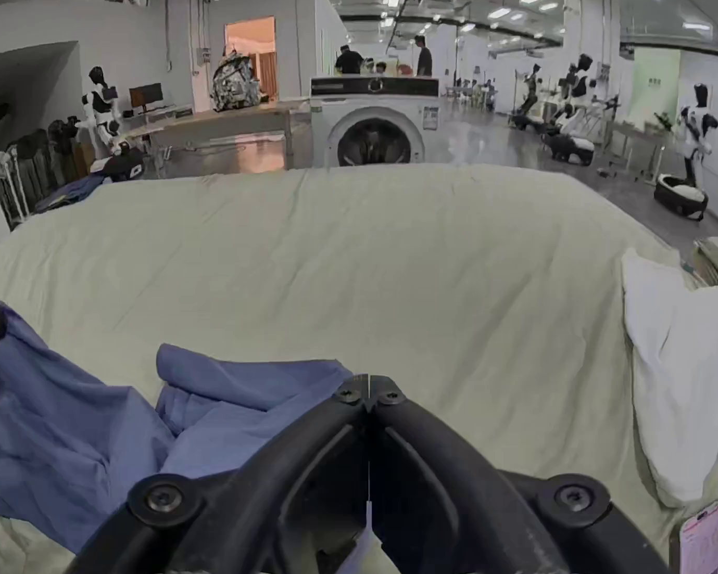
Can you tell how far the spot at (493,157) is from the camera? Give it in mm. Leave out the unit. -> 3271
Find the distance between the spot at (338,291) and the camera. Give it in mm. Leave out the unit. -> 376
For this image, determine the depth of the spot at (204,395). Give it in mm. Leave out the unit. -> 256
is the spot at (417,175) closer than 1000 mm to the camera
Write 1 for yes and 0 for no. -> 1
